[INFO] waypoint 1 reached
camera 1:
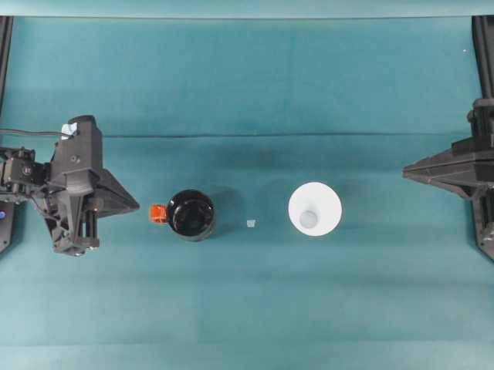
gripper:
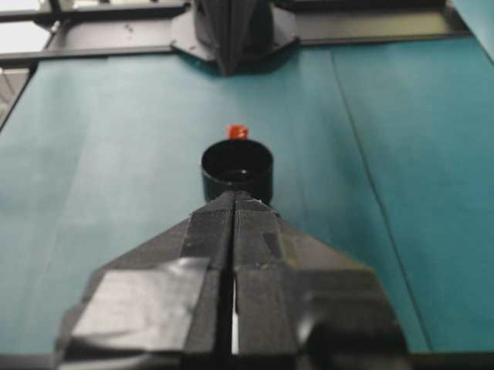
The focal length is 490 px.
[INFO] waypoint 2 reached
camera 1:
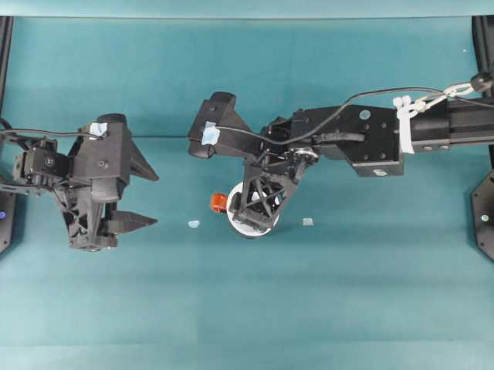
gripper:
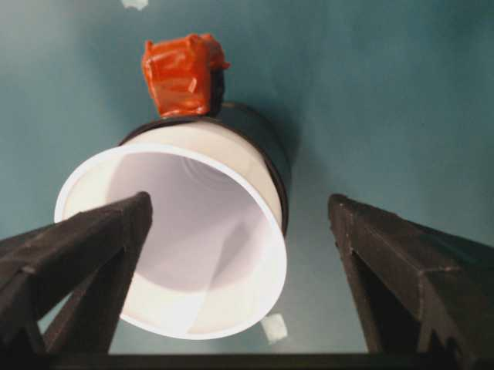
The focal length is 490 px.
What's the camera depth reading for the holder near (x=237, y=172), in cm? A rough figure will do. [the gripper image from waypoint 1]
Close to 52 cm.
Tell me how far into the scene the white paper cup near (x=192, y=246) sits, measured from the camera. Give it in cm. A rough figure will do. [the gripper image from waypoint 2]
21 cm, roughly.
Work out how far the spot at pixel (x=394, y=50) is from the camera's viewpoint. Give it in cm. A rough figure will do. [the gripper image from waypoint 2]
That's 21 cm.
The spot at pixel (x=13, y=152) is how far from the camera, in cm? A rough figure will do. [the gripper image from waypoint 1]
The camera is 58 cm from the spot at pixel (x=13, y=152).
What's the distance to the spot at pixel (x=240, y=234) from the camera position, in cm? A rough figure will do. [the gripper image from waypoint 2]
Looks like 22 cm.
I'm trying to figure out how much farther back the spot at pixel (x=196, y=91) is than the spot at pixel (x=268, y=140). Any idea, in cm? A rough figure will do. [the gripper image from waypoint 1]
The spot at pixel (x=196, y=91) is 9 cm farther back.
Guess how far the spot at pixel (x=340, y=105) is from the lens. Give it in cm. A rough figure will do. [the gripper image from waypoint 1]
I'd estimate 64 cm.
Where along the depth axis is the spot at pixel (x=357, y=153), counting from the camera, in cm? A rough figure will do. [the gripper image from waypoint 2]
It's 23 cm away.
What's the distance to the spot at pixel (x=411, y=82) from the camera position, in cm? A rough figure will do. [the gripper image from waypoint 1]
Roughly 68 cm from the viewpoint.
